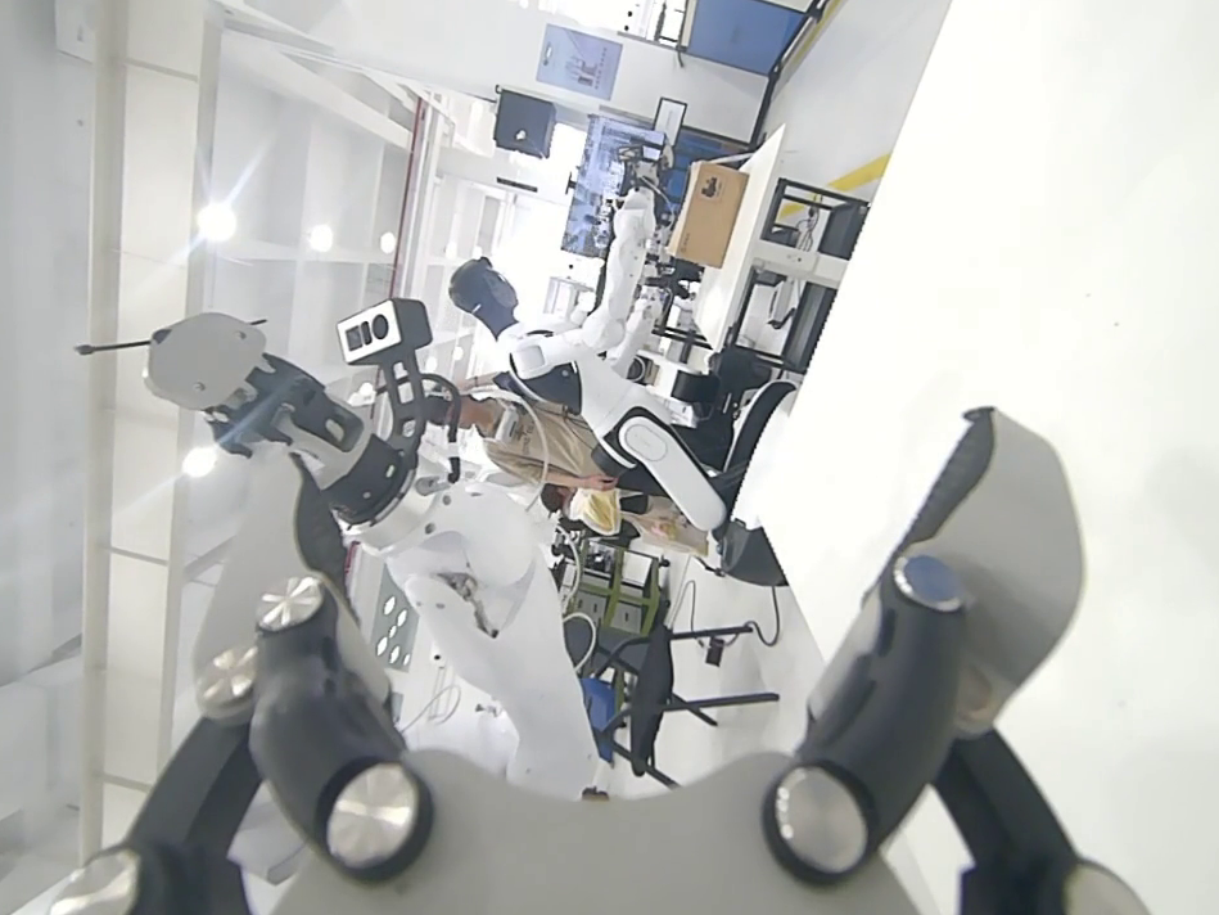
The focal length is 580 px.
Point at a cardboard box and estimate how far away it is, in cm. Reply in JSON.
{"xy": [714, 195], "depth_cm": 176.4}
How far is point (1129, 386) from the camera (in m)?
0.24
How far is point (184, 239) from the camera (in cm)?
323.5
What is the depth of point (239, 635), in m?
0.08
